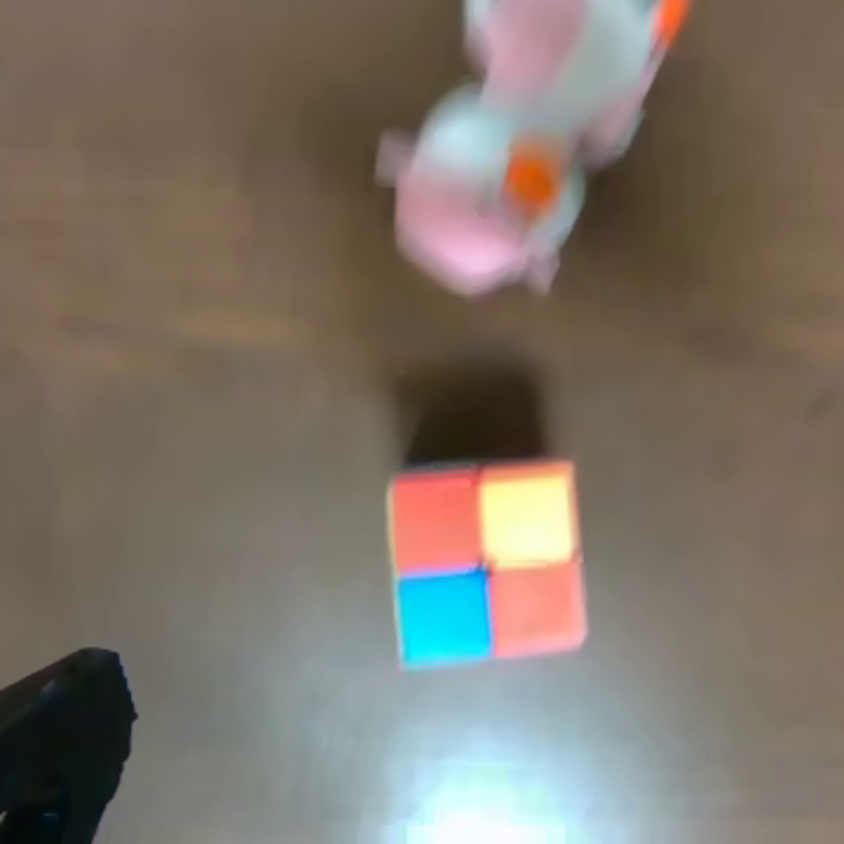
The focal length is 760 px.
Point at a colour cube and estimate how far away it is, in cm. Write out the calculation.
Position in the image: (484, 531)
Edge pixels: (478, 468), (495, 657)
Span in pixels = sqrt((495 - 478)^2 + (657 - 468)^2) = 190 px
Real span: about 5.1 cm
Depth = focal length * real span / span in pixels = 760 * 5.1 / 190 = 20.4 cm
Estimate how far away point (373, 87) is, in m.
0.26
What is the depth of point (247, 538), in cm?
25.1
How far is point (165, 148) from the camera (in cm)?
25.3
